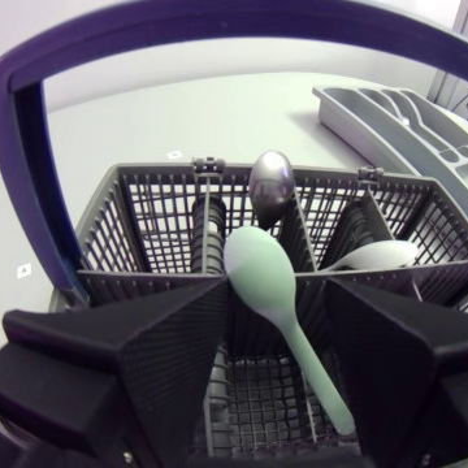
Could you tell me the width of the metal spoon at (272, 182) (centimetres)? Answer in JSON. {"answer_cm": 2.6}
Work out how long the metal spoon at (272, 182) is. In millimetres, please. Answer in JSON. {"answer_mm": 45}
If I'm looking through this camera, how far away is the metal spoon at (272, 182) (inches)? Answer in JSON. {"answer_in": 6.4}
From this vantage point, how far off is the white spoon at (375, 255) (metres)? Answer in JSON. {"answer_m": 0.150}
